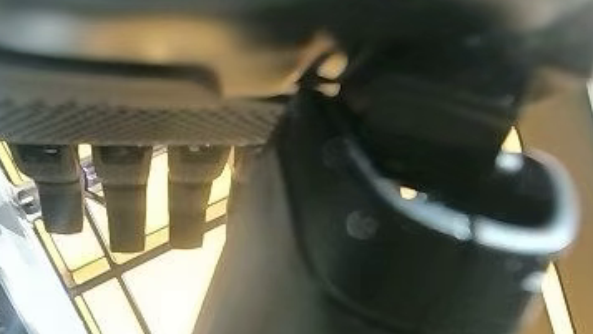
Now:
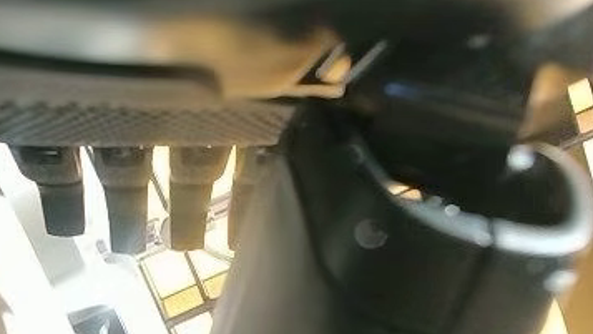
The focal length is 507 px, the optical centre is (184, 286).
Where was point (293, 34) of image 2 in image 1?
on the gripper
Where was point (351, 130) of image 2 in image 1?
on the gripper
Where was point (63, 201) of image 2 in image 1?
on the gripper
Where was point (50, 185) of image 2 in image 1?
on the gripper
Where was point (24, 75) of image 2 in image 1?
on the gripper
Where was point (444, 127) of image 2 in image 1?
on the gripper
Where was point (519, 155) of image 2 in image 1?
on the gripper
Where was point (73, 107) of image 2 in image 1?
on the gripper
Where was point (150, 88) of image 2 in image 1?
on the gripper
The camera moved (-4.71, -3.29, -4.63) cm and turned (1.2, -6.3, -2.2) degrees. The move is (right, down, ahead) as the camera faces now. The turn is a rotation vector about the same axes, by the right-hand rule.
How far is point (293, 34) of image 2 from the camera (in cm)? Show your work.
Match in image 1: it moves with the camera, so can't triangulate
Depth by eye ≈ 5.1 cm
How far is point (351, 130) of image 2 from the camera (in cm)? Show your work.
Match in image 1: it moves with the camera, so can't triangulate
Depth by eye ≈ 5.2 cm
